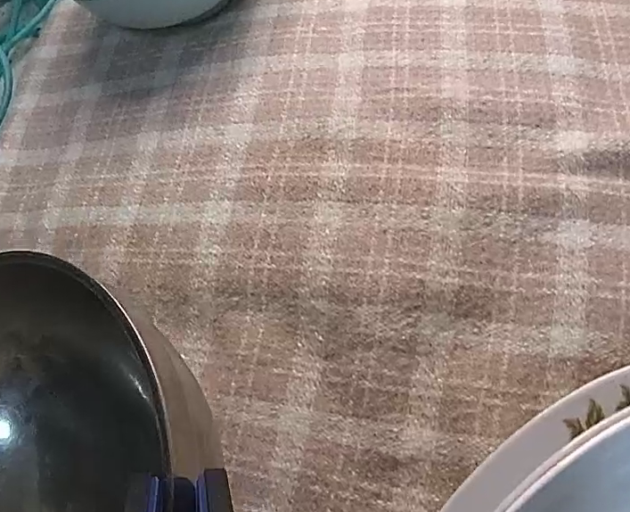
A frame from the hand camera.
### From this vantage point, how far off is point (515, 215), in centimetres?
Approximately 19.4 centimetres.

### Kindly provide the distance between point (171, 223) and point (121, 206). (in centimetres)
Estimated: 3.2 centimetres.

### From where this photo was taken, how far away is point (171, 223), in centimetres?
Somewhere near 23.4 centimetres.

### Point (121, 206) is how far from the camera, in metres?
Estimated at 0.247 metres.

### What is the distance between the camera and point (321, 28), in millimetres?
Looks like 253 millimetres.

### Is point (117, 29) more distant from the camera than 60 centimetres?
No

